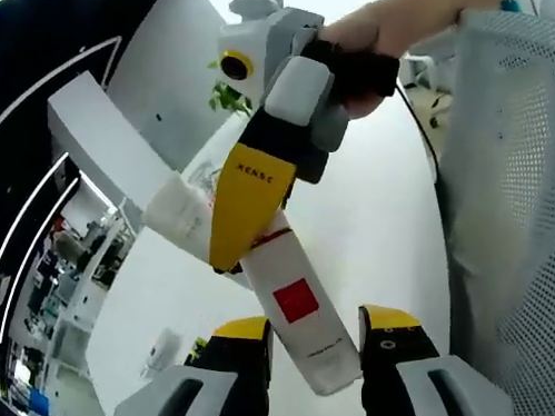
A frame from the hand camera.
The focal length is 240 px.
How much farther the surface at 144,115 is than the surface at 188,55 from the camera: 0.734 m.
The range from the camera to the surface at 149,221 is 0.183 m.
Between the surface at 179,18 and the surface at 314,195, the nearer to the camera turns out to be the surface at 314,195.
